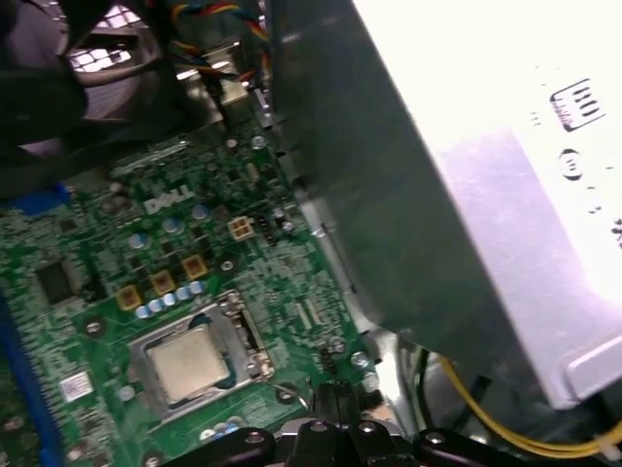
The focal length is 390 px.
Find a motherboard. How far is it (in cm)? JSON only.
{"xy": [178, 311], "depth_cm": 20.3}
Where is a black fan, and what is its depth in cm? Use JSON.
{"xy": [68, 121], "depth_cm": 12.4}
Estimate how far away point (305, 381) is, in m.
0.206
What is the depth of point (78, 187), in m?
0.204
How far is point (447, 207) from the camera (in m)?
0.078
